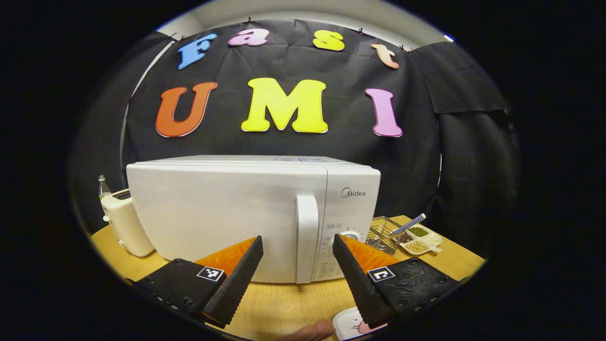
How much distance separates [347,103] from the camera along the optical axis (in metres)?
0.55

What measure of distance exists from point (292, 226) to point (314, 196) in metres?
0.05

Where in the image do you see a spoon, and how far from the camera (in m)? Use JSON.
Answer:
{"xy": [408, 225], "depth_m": 0.225}

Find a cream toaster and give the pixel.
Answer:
(124, 222)

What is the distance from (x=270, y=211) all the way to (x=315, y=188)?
55mm

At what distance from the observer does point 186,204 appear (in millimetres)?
140

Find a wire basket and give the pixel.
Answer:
[382, 234]

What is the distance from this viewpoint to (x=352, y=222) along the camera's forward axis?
16.4cm

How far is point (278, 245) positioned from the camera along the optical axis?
160 mm

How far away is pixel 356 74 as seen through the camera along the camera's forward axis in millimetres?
543

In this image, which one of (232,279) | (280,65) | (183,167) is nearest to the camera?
(232,279)

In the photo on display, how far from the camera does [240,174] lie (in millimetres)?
143

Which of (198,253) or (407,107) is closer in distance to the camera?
(198,253)

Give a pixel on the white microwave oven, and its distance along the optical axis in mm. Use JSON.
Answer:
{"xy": [246, 213], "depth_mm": 150}

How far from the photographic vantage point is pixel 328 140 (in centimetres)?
55.1

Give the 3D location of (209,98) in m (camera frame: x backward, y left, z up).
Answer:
(-0.463, 0.370, 0.337)

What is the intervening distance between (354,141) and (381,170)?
7.09 inches

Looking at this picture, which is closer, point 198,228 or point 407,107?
point 198,228

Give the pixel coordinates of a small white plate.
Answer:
(350, 324)

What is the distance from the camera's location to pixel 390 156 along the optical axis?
56.8cm

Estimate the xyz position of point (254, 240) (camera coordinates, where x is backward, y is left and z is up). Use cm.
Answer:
(-13.4, 4.7, -7.9)

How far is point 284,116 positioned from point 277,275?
543 mm

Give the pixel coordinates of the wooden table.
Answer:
(289,303)
